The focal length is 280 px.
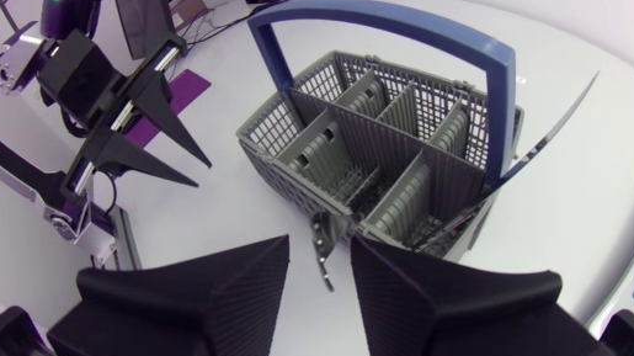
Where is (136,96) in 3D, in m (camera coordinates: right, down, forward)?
(-0.135, -0.059, 0.171)

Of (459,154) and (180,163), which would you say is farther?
(180,163)

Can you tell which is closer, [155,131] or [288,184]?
[288,184]

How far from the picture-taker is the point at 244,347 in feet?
0.19

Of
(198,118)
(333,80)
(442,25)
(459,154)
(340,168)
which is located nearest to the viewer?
(442,25)

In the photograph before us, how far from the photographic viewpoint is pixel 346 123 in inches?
9.80

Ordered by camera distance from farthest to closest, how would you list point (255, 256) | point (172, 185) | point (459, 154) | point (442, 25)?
point (172, 185) > point (459, 154) > point (442, 25) > point (255, 256)

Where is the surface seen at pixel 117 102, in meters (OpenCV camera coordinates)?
(-0.150, -0.054, 0.165)

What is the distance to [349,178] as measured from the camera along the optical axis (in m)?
0.30

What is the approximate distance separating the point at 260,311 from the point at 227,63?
73.1 cm

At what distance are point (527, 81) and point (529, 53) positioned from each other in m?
0.10

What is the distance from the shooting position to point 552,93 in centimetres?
29.8

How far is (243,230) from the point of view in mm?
346

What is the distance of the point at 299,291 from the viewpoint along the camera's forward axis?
27.8cm

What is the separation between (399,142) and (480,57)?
4.57 inches

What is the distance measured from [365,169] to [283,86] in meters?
0.12

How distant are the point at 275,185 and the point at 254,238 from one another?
8.0 cm

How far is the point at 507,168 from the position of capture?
0.452 feet

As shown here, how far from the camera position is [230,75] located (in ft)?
2.03

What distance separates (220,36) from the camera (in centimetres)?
86.1

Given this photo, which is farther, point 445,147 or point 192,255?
point 192,255

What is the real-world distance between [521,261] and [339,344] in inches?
7.66

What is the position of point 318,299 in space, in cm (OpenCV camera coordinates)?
(0.1, 12.4, 26.6)
